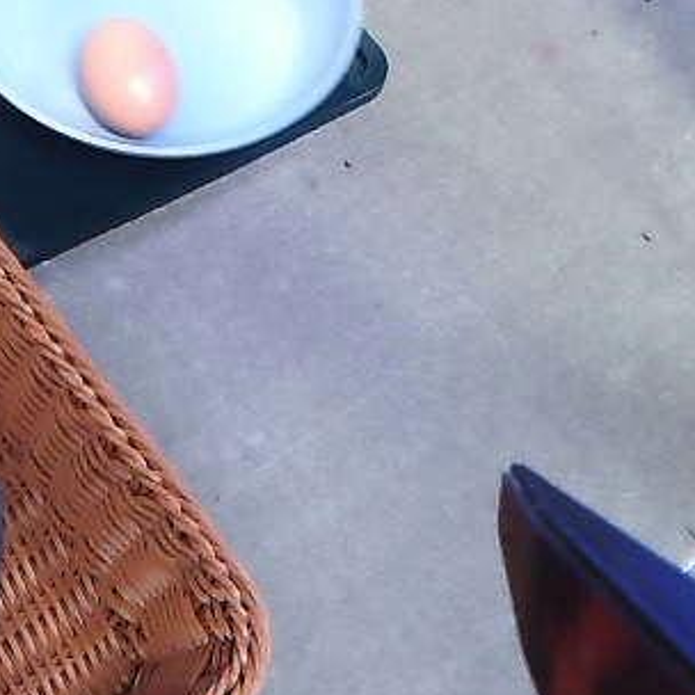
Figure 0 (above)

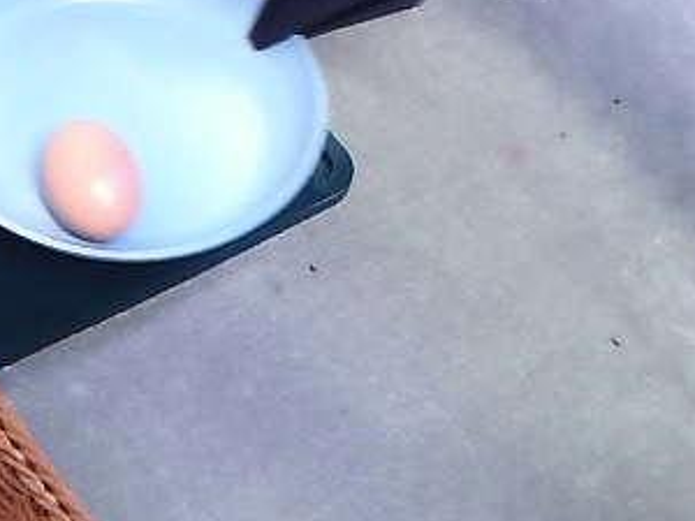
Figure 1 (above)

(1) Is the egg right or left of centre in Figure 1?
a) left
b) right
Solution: a
